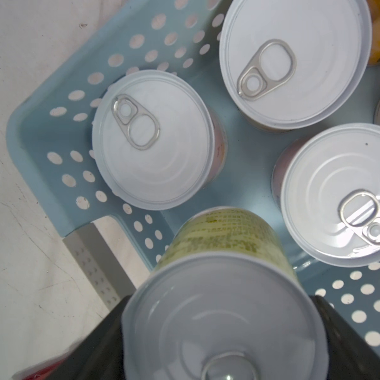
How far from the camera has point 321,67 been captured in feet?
0.328

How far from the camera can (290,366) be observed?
69 mm

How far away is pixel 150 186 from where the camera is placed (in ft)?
0.448

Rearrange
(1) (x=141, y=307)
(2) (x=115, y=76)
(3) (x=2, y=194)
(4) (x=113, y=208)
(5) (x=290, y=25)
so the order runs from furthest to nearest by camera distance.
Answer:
1. (3) (x=2, y=194)
2. (4) (x=113, y=208)
3. (2) (x=115, y=76)
4. (5) (x=290, y=25)
5. (1) (x=141, y=307)

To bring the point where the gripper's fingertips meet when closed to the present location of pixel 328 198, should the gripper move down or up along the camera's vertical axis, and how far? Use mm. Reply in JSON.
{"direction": "up", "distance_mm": 45}

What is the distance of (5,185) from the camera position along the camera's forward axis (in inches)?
9.90

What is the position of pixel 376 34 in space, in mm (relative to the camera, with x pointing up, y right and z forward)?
(84, 107, 105)

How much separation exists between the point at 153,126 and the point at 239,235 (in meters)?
0.079

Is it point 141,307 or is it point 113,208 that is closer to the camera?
point 141,307

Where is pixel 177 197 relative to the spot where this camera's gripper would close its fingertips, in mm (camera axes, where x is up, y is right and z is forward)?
(45, -23, 38)

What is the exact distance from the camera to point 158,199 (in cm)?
13.6

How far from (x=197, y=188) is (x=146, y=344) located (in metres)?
0.075

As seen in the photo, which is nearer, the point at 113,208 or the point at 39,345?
the point at 113,208

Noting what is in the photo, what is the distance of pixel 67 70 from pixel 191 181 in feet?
0.262

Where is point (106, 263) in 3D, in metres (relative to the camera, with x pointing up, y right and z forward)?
(-0.040, -0.047, 0.134)

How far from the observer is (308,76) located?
10.3 cm

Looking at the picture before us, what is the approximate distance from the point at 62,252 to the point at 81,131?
14.5cm

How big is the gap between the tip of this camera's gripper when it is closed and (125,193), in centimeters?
8.6

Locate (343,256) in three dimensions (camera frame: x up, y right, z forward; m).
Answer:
(-0.036, 0.089, 0.111)

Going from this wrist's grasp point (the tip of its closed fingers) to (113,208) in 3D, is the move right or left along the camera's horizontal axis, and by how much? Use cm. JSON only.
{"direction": "left", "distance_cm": 6.8}

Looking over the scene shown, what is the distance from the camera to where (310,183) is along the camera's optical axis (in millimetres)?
109

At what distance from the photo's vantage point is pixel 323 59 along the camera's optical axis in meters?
0.099

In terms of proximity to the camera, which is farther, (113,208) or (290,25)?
(113,208)

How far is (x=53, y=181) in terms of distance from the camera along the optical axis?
0.135 meters

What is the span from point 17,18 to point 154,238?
8.66 inches

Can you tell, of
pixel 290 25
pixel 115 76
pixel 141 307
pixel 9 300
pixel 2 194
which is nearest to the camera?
pixel 141 307

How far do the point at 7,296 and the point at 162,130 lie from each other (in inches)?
11.04
